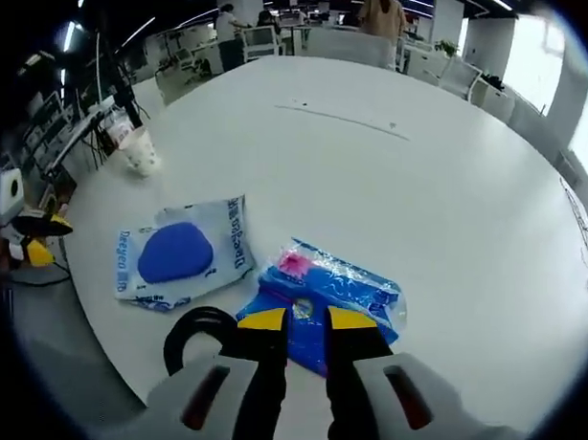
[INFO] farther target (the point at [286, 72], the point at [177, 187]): point at [286, 72]
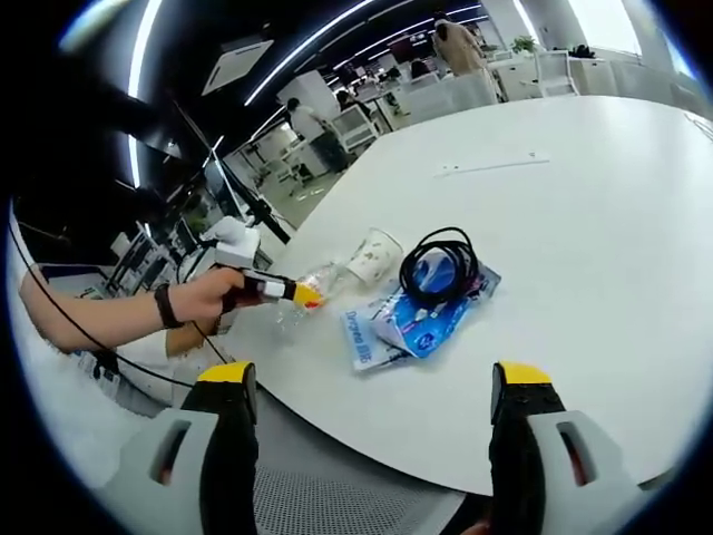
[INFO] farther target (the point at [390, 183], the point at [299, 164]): point at [299, 164]
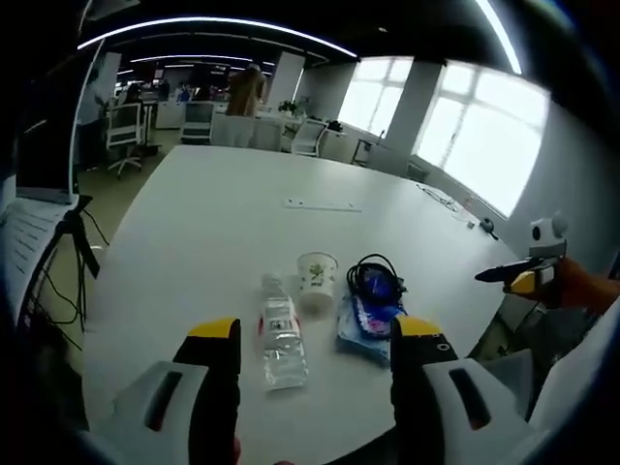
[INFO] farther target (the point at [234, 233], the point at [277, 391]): point at [234, 233]
